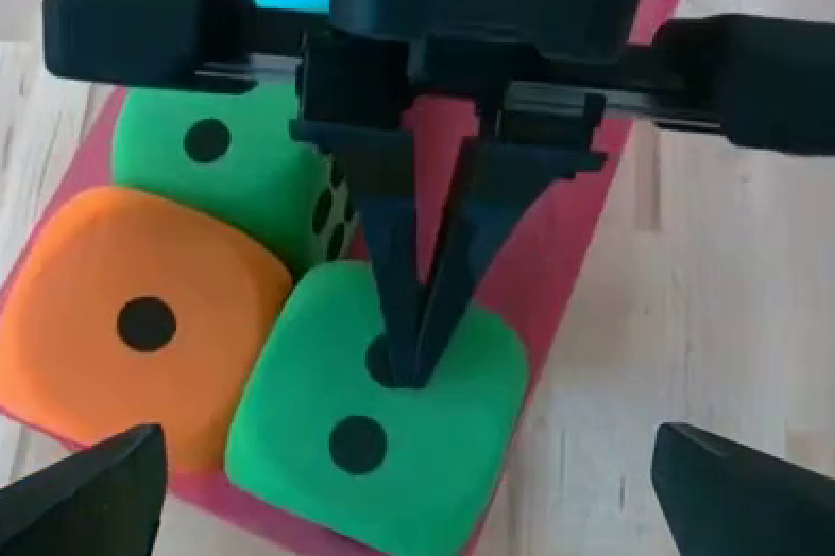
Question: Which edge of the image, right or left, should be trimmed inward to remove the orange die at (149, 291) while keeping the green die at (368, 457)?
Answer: left

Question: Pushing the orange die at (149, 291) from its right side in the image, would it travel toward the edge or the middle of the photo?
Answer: the edge

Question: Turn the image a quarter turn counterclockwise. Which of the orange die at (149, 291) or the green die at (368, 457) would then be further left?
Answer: the orange die

